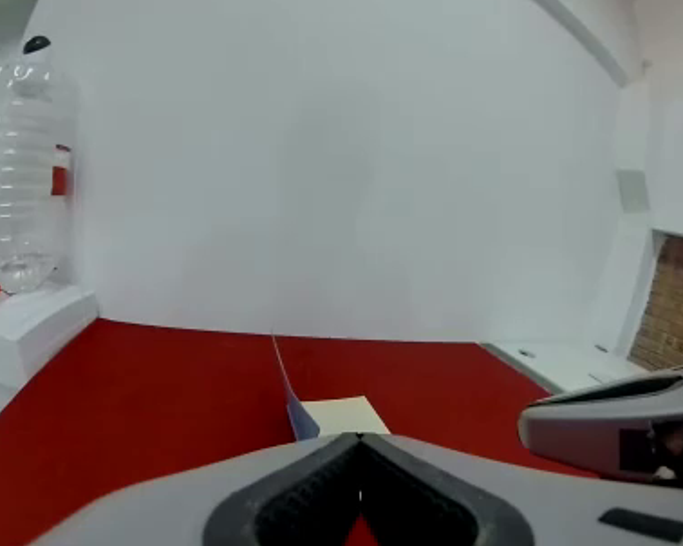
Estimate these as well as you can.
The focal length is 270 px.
What is the Euclidean distance between the notebook at pixel (344,413) and point (302,311)? Answer: The notebook at pixel (344,413) and point (302,311) are 13.3 in apart.
Say how far point (291,64) is from point (436,67). Answer: The vector from point (291,64) to point (436,67) has a length of 15.9 in.
Check whether the distance from the camera to the notebook at pixel (344,413) exceeds 40 in. (Y/N) Answer: N.
